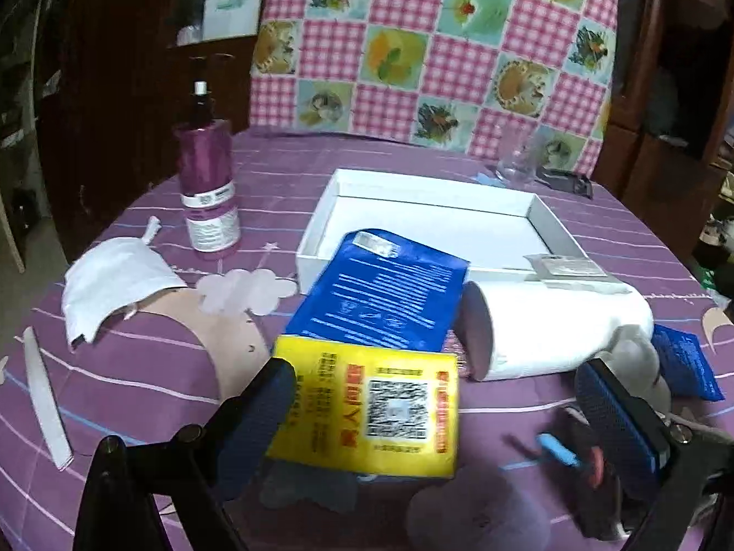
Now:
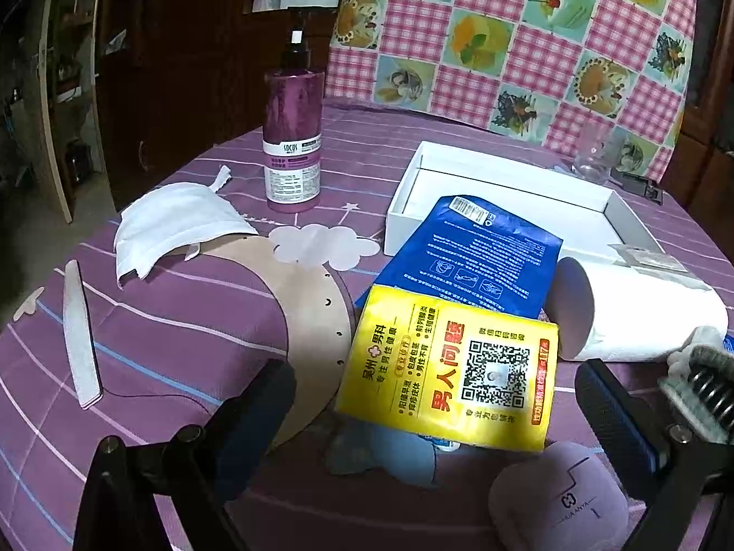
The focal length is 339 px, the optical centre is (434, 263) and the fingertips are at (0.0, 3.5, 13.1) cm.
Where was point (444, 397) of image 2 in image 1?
[351, 435]
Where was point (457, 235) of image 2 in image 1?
[362, 272]
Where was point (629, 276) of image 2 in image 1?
[537, 292]
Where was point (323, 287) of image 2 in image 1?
[246, 334]
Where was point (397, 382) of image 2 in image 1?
[308, 425]
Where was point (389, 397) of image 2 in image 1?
[303, 439]
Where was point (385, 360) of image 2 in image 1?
[296, 405]
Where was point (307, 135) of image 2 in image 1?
[220, 184]
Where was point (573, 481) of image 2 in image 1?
[485, 502]
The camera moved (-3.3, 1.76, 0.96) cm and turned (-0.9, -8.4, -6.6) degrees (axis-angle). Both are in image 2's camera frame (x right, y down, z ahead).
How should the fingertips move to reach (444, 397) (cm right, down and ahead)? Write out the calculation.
Same point in image 1: (351, 435)
Lens distortion: too large to triangulate
Estimated depth ≈ 14.7 cm
Right of the camera ≈ 0.4 cm
Down from the camera ≈ 6.2 cm
Offset = (right, down, depth) − fingertips = (0.4, 6.2, 14.7) − (0.0, 3.5, 13.1) = (0.4, 2.7, 1.6) cm
If I closed now, would that point be between the fingertips? no
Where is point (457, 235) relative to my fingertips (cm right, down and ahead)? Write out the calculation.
Same point in image 1: (362, 272)
Lens distortion: small
Without the rotation = (362, 272) rotated by (0.9, 8.4, 6.6) degrees = (412, 261)
Shift in x = 412 − 457 = -45 px
Pixels from centre = 412 − 434 = -22 px
Depth = (focal length × move right − pixels from centre × move ahead) ÷ shift = (339 × (-3.3) − (-22) × 0.96) ÷ (-45) = (-1118.7 − (-21.12)) ÷ (-45) = -1097.58 ÷ (-45) = 24.4 cm
Right of the camera = (x − centre x) × depth ÷ focal length = (457 − 434) × 24.4 ÷ 339 = 1.7 cm
Down from the camera = (y − centre y) × depth ÷ focal length = (235 − 263) × 24.4 ÷ 339 = -2.0 cm
Offset = (right, down, depth) − fingertips = (1.7, -2.0, 24.4) − (0.0, 3.5, 13.1) = (1.7, -5.5, 11.3) cm
If I closed now, would that point be between the fingertips? no
